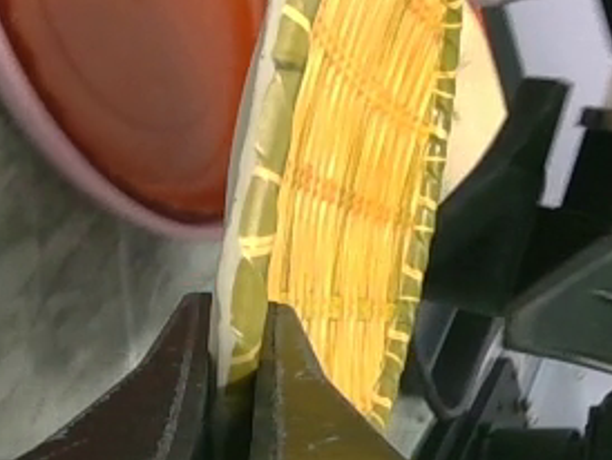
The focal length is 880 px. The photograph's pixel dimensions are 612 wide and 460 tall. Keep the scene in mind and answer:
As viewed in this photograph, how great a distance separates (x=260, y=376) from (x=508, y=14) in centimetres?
66.2

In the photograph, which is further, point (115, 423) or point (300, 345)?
point (300, 345)

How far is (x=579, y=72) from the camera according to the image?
71.6 cm

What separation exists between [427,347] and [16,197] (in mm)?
290

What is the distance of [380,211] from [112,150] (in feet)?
0.355

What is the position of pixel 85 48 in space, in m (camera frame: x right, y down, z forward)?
(-0.075, -0.062, 0.297)

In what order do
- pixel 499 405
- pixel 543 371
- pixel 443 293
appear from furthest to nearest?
pixel 543 371 > pixel 499 405 > pixel 443 293

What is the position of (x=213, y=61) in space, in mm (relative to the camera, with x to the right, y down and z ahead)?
(-39, -70, 361)

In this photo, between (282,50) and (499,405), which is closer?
(282,50)

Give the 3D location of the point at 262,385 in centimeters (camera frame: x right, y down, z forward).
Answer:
(-0.5, 1.8, 10.4)

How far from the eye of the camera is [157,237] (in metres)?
0.325

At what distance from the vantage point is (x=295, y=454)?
0.268ft

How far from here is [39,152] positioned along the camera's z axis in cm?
27.9

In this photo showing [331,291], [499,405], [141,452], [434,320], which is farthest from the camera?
[499,405]

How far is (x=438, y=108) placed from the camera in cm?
26.0

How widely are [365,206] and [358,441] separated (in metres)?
0.143

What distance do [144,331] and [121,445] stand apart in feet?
0.766

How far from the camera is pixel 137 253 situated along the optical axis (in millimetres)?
315

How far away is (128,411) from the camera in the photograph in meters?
0.093

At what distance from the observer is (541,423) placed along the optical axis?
0.705m

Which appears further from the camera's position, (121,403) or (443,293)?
(443,293)

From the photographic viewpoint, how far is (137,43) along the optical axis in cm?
32.0

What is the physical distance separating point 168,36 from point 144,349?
121mm
